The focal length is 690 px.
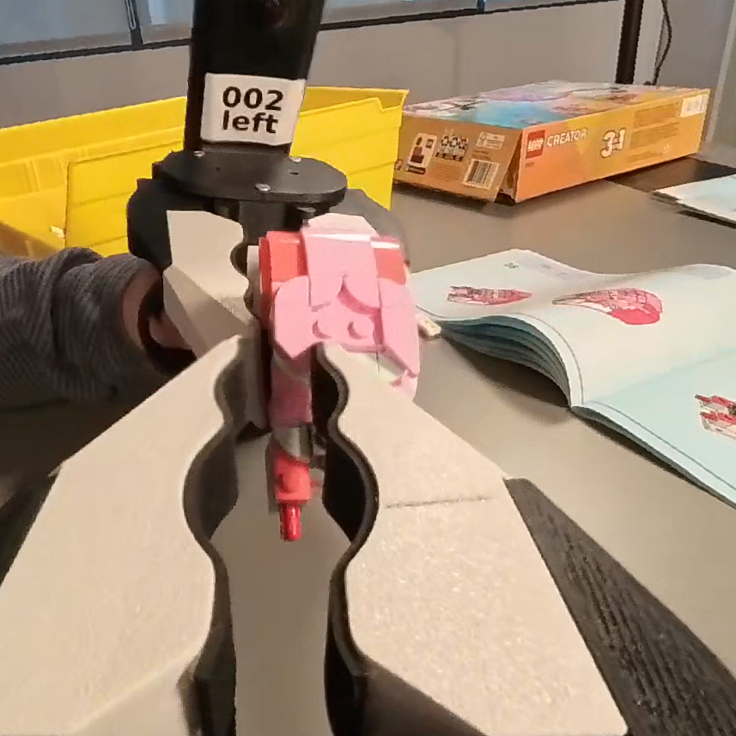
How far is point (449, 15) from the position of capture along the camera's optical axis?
325.9 cm

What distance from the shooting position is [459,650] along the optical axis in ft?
0.236

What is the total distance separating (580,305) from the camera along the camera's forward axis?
1.159 ft

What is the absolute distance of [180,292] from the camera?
7.76 inches

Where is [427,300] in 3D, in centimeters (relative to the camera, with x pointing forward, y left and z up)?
(44.4, -3.2, 4.1)

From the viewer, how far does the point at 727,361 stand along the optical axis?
0.352m

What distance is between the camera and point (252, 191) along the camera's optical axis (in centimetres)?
25.2

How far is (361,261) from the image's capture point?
15.9 centimetres

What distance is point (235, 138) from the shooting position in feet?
0.947

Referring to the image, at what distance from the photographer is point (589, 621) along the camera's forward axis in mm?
77

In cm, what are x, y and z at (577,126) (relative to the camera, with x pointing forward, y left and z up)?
(63.6, -17.2, 20.4)
